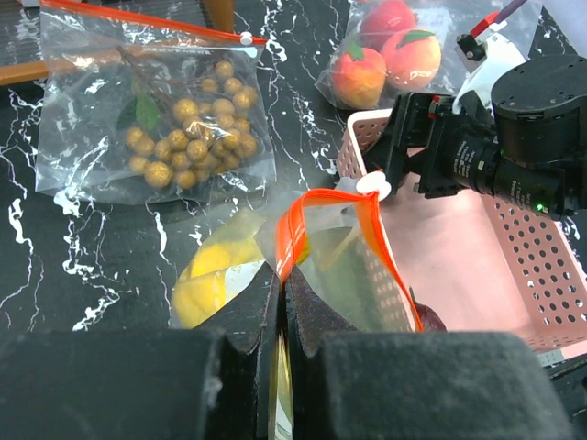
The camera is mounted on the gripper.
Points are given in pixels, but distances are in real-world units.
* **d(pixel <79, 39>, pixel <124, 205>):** 20cm
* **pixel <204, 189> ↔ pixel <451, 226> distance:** 32cm
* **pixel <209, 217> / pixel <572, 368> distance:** 47cm
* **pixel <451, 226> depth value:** 46cm
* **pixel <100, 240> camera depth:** 39cm
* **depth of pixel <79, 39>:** 41cm
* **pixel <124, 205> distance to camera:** 41cm
